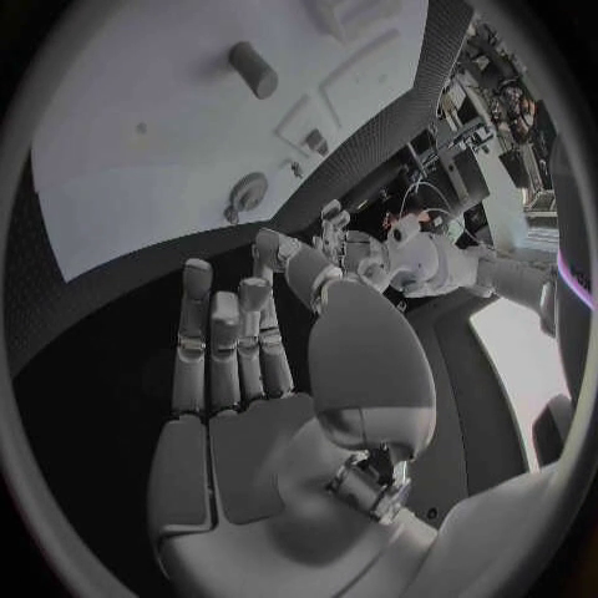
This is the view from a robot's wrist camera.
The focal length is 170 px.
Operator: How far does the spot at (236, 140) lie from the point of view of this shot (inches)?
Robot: 5.3in.
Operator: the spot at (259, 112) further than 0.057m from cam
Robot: Yes.
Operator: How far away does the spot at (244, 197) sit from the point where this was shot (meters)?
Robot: 0.216m.
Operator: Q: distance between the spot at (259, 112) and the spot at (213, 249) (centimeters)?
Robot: 26.2cm.
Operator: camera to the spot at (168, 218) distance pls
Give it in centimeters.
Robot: 15.8cm.
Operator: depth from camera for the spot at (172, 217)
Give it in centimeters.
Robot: 16.1cm.
